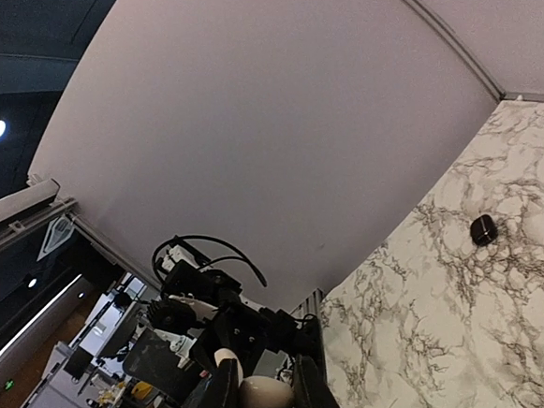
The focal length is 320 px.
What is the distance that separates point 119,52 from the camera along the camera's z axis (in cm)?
70.9

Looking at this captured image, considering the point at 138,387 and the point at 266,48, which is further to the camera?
the point at 138,387

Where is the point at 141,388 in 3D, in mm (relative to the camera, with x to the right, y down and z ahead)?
(-1322, 1887, 2741)

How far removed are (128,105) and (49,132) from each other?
29.5cm

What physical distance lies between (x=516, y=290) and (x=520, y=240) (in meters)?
0.084

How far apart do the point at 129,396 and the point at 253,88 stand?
331.1cm

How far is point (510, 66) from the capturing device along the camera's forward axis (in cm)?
54.3

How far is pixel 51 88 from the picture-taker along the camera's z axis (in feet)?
7.929

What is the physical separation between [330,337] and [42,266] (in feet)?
16.998

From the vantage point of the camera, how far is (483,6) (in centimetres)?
45.2

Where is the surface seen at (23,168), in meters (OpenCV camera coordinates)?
(-3.073, -0.449, 3.171)

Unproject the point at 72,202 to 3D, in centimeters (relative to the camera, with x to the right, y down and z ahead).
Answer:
(-58.7, -0.6, 82.8)

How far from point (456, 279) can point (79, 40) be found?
12.067 ft

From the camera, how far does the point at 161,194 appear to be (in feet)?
2.692

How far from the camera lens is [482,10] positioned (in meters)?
0.468

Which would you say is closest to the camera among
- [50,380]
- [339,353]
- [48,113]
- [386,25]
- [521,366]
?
[521,366]

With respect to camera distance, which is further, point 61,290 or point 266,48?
point 61,290

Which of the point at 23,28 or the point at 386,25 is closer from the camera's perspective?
the point at 386,25

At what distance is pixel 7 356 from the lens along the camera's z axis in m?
3.064

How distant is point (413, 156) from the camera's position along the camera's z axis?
75.0cm

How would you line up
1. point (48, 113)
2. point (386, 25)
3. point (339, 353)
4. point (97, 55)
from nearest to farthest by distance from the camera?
point (339, 353) → point (386, 25) → point (97, 55) → point (48, 113)

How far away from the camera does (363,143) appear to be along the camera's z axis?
29.56 inches

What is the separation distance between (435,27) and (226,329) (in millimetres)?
793
